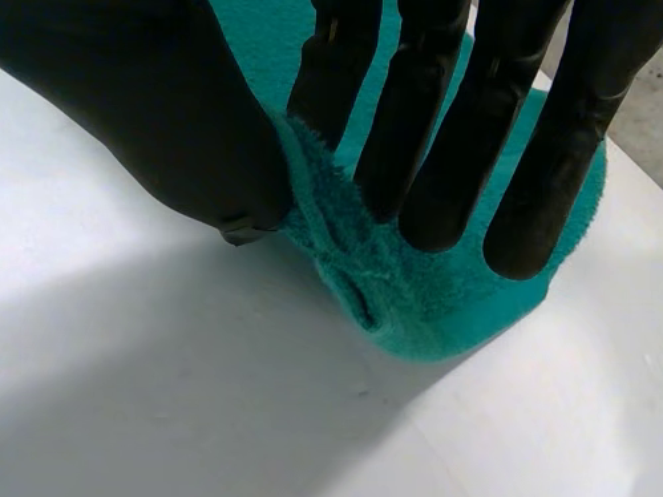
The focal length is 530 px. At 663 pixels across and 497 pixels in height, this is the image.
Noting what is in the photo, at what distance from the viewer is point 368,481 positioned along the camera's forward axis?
0.149 meters

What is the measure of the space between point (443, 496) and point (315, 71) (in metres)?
0.131

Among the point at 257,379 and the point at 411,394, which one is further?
the point at 411,394

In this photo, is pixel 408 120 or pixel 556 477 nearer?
pixel 408 120

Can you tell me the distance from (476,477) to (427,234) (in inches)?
3.75

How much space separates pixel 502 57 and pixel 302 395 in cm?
10.7

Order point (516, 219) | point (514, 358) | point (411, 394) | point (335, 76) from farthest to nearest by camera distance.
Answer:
point (514, 358) → point (411, 394) → point (335, 76) → point (516, 219)

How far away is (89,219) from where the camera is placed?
16.0cm

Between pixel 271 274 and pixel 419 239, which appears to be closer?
pixel 419 239

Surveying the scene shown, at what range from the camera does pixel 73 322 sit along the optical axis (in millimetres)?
137

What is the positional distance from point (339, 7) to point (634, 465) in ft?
0.705

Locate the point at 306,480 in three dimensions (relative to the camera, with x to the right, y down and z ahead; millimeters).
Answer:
(-7, 63, 139)

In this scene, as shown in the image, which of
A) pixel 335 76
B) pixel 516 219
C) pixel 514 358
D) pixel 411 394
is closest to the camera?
pixel 516 219

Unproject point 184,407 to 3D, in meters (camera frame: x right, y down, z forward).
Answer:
(-0.038, 0.041, 0.137)

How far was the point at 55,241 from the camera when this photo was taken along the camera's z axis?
0.149 metres

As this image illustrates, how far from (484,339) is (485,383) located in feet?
0.066

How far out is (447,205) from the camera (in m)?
0.120

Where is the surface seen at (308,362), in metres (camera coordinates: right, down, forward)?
(-0.007, 0.036, 0.166)

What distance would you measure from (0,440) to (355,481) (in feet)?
0.289

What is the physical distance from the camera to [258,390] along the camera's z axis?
5.92 inches

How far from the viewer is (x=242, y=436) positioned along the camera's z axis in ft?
0.456

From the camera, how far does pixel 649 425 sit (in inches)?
9.39

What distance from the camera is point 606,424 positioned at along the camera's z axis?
0.223 metres
